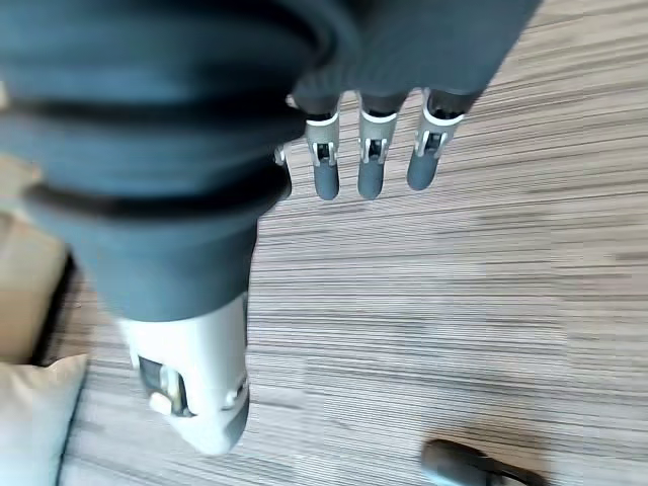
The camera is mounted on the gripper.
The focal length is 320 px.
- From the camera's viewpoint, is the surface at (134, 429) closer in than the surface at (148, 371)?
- no
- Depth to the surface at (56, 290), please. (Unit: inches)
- about 39.8 inches
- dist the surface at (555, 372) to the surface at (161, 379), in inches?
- about 24.8 inches
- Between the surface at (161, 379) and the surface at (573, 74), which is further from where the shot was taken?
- the surface at (573, 74)
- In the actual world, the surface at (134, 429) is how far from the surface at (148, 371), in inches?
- about 33.6 inches
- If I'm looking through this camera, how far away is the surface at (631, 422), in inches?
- about 18.1 inches
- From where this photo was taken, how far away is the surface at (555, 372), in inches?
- about 20.0 inches
